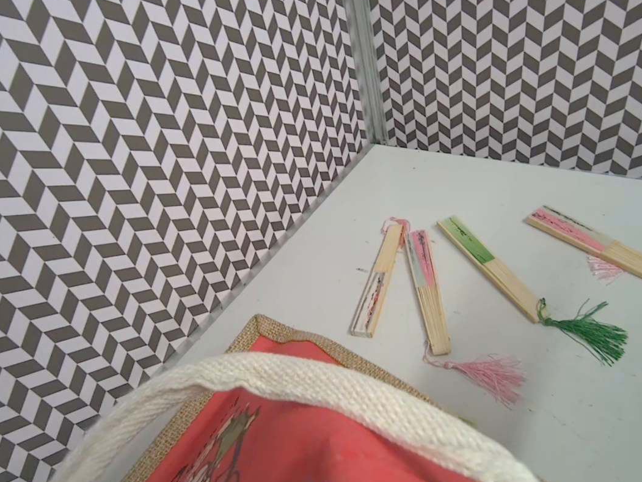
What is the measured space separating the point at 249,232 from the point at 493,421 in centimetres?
43.5

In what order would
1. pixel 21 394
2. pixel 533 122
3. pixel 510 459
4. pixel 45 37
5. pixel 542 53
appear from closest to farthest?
pixel 510 459 → pixel 45 37 → pixel 21 394 → pixel 542 53 → pixel 533 122

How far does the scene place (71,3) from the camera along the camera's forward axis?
1.357ft

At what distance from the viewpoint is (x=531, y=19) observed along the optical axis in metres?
0.644

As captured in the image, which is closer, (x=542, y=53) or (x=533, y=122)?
(x=542, y=53)

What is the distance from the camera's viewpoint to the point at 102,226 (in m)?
0.481

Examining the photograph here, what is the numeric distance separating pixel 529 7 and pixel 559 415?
0.537m

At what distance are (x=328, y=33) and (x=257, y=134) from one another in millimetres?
235

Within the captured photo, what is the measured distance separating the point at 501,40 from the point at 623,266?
37.7 centimetres

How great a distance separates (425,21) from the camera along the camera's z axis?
2.415 ft

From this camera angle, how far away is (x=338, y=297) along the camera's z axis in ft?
1.924

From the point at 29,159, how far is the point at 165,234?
183 millimetres

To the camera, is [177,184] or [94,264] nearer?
[94,264]

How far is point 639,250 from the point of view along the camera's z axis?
0.529 metres

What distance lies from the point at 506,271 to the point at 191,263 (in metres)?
0.437

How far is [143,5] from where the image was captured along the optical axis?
473 mm

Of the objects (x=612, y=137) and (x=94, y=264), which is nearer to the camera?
(x=94, y=264)

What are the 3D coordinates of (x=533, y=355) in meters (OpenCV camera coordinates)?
(0.237, 0.121, 0.463)

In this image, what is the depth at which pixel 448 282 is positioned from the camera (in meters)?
0.563

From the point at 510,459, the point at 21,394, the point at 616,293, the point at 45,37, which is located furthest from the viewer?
the point at 616,293

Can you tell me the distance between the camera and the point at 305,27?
0.695 meters

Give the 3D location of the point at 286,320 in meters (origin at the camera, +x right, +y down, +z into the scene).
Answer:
(-0.048, 0.109, 0.576)

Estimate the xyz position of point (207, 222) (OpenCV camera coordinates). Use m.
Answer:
(-0.170, -0.023, 0.608)
